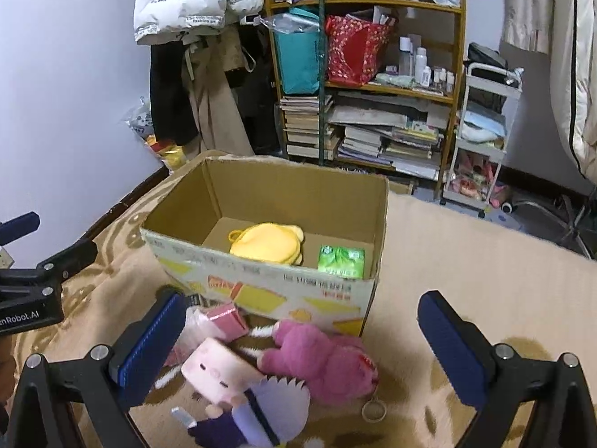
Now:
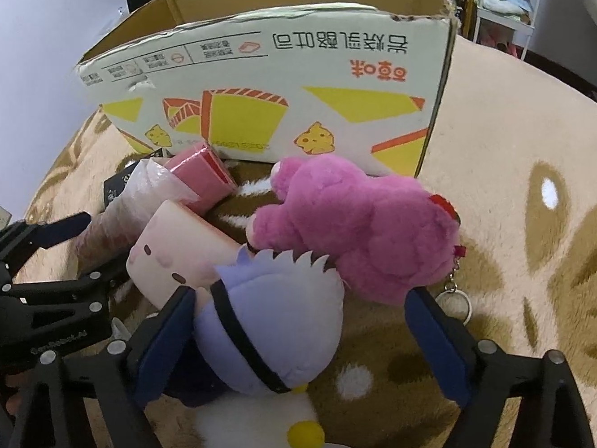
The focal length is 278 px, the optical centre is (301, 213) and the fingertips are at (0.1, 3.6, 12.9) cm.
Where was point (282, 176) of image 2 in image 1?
[279, 332]
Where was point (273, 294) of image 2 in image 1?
[276, 398]
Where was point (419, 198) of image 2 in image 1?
[352, 356]
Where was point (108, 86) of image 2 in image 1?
[168, 253]
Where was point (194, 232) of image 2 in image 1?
[231, 360]
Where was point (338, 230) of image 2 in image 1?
[310, 369]
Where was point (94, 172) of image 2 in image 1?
[134, 287]
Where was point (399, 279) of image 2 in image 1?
[339, 395]
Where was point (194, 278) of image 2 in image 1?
[232, 385]
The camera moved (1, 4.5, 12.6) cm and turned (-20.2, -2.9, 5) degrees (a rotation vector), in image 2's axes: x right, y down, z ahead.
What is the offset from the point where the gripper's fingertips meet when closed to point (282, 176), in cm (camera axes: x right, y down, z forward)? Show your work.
Same point in image 1: (279, 332)
Lens distortion: too large to triangulate
Depth ≈ 16.3 cm
Right of the camera = (x - centre x) * depth / focal length = (282 - 301) * 16.3 / 278 = -1.1 cm
Down from the camera = (y - centre y) * depth / focal length = (176 - 213) * 16.3 / 278 = -2.2 cm
From the fingertips = (right, down, depth) - fingertips = (-1.1, -2.2, 16.3) - (0.1, 3.6, 12.9) = (-1.2, -5.8, 3.4) cm
Between the fingers? no
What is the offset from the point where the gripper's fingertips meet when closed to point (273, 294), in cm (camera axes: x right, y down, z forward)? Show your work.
Same point in image 1: (276, 398)
Lens distortion: too large to triangulate
Depth ≈ 10.0 cm
Right of the camera = (x - centre x) * depth / focal length = (273 - 301) * 10.0 / 278 = -1.0 cm
Down from the camera = (y - centre y) * depth / focal length = (294 - 213) * 10.0 / 278 = 2.9 cm
From the fingertips = (right, down, depth) - fingertips = (-1.0, 2.9, 10.0) - (0.1, 3.6, 12.9) = (-1.1, -0.7, -2.9) cm
Between the fingers? maybe
